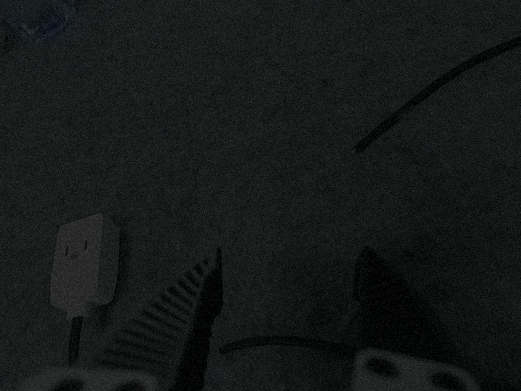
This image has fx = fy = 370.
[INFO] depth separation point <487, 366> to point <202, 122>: 3 inches.
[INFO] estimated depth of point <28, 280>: 8 inches.
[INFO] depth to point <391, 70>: 8 inches.
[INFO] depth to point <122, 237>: 8 inches.
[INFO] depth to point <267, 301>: 7 inches.
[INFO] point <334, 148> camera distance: 7 inches.
